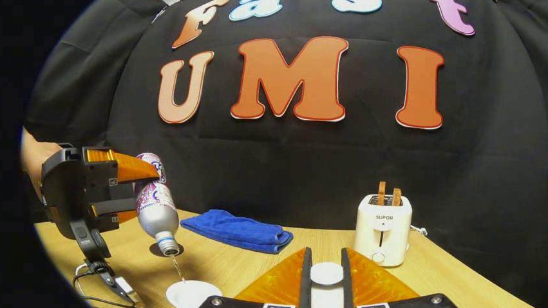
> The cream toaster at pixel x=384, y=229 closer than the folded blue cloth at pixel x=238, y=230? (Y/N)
Y
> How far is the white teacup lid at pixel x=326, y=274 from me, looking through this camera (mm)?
103 millimetres or so.
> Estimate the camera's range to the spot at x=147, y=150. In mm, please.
It's 775 millimetres away.
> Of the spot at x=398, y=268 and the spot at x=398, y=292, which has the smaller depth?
Should be the spot at x=398, y=292.
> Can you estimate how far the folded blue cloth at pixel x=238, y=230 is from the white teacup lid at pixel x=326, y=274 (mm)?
The distance is about 496 millimetres.
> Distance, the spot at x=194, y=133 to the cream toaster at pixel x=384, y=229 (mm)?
roughly 653 millimetres
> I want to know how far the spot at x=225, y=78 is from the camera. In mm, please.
644 millimetres.
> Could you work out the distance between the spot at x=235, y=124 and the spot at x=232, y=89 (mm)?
Around 130 millimetres.
